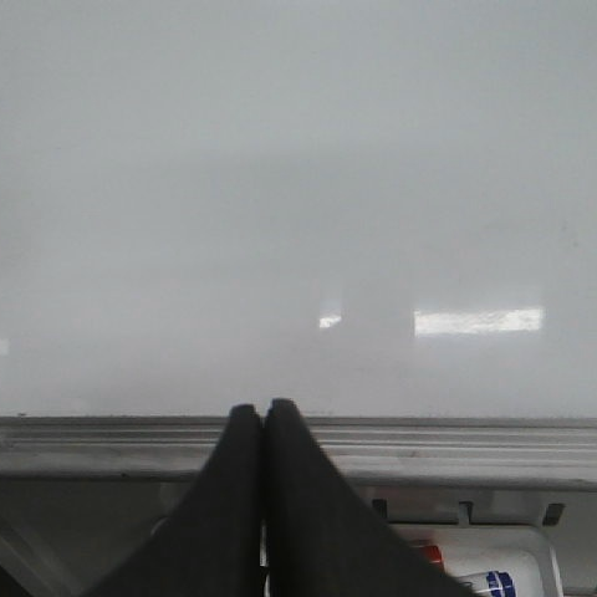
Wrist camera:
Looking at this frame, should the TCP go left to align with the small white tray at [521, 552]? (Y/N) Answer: N.
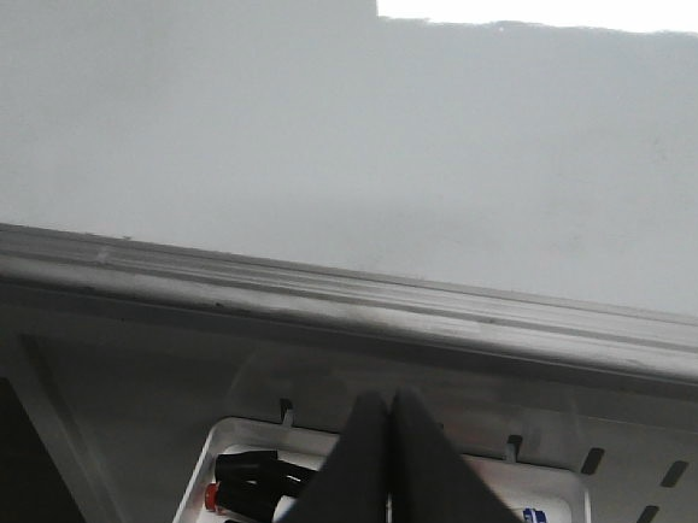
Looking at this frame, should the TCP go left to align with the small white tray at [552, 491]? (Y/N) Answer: N.
